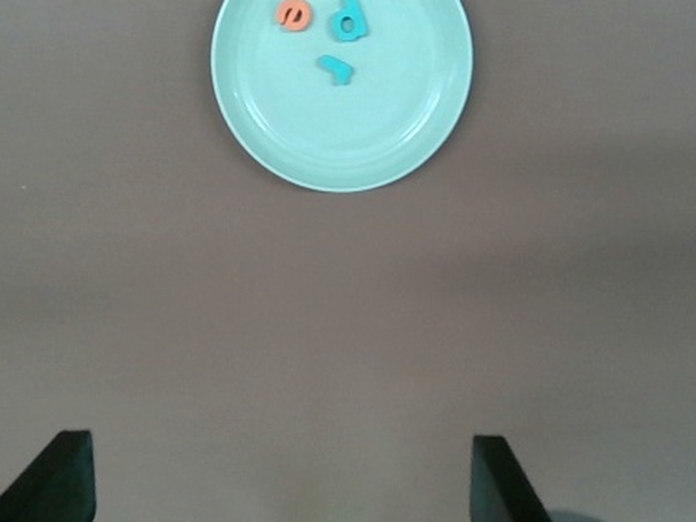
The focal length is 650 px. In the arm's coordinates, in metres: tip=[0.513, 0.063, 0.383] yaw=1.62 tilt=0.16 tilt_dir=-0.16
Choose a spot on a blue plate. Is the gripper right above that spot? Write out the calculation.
Blue plate: pixel (324, 130)
Spot straight below the gripper: (328, 163)
Gap right in the image ≈ -0.003 m
Gap up in the image ≈ 0.025 m
Image right, in the arm's axes = (cos(yaw), sin(yaw)) = (cos(1.62), sin(1.62)) = (-0.049, 0.999)
Image up, in the arm's axes = (-sin(yaw), cos(yaw)) = (-0.999, -0.049)
Move = gap right × image right + gap up × image up = -0.003 × (-0.049, 0.999) + 0.025 × (-0.999, -0.049) = (-0.025, -0.004) m
Goal = tip + move = (0.513, 0.063) + (-0.025, -0.004) = (0.488, 0.059) m
Length of the move = √((-0.025)² + (-0.004)²) = 0.025 m
Lined up (within 0.02 m)? 0.025 ≥ 0.02, so no
